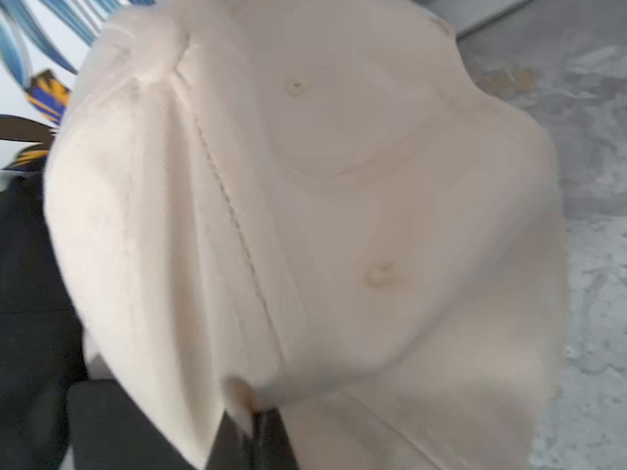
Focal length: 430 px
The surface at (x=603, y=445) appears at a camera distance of 156 mm.
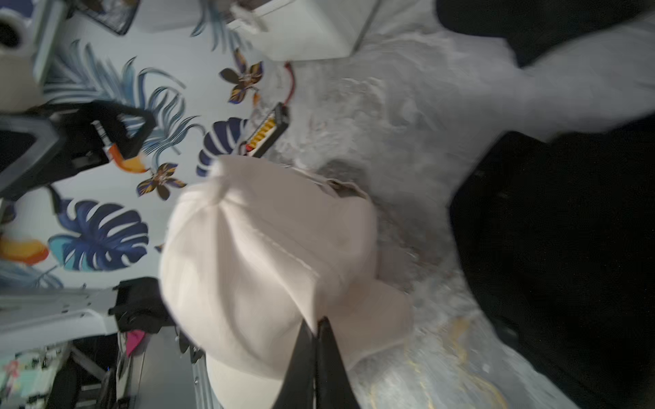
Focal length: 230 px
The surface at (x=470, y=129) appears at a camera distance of 224 mm.
